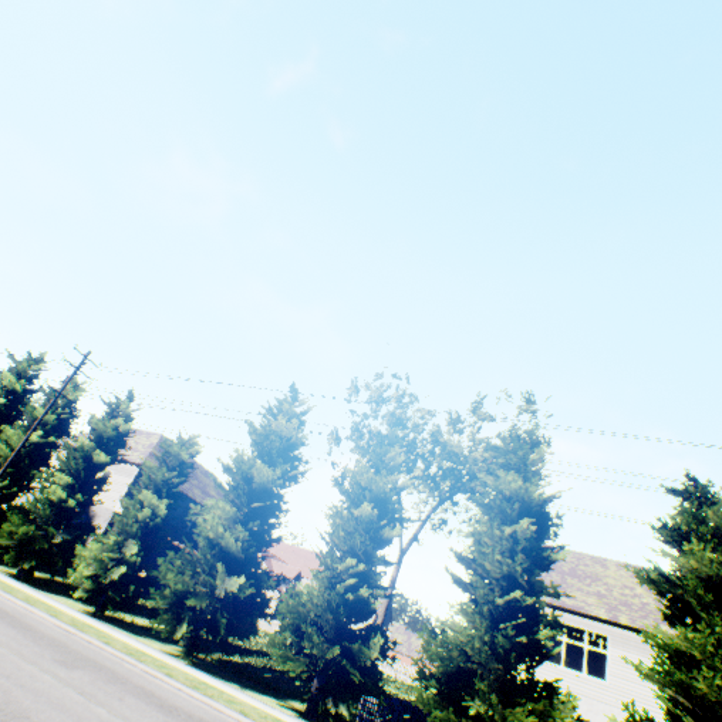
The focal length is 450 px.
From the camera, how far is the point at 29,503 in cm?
2210

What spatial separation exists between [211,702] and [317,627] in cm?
546

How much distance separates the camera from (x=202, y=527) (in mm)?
18355

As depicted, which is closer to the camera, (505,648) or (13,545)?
(505,648)

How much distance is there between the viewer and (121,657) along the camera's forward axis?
12.8 m

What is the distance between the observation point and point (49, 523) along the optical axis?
22.1 m

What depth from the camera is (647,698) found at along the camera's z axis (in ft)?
66.4

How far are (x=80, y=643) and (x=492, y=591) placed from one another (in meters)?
13.0

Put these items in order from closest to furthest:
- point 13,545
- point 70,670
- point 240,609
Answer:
point 70,670
point 240,609
point 13,545

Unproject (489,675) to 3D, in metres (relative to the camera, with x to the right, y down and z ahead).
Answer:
(4.00, 10.00, 14.23)

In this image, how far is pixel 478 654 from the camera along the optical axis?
1362cm

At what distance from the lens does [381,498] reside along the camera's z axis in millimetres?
18102

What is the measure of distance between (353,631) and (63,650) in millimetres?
9304

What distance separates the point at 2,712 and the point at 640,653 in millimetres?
24974

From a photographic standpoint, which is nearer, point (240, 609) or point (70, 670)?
point (70, 670)

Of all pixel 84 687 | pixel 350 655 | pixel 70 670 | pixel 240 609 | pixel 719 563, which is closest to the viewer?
pixel 84 687

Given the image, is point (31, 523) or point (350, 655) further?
point (31, 523)

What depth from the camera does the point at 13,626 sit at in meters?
11.4

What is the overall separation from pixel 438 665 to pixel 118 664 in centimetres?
953

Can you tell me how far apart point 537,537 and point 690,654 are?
15.6 ft

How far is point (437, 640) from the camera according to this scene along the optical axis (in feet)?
50.4

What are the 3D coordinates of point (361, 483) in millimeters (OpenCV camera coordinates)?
(-33, 5134, 18463)

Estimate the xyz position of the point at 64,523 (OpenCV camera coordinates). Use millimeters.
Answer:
(-15963, 8856, 23199)
